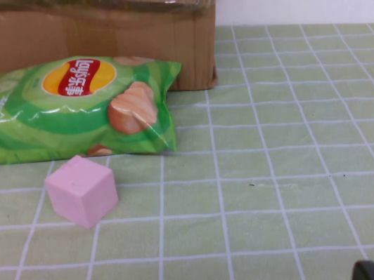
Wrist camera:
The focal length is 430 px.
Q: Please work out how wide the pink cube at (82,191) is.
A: 5 cm
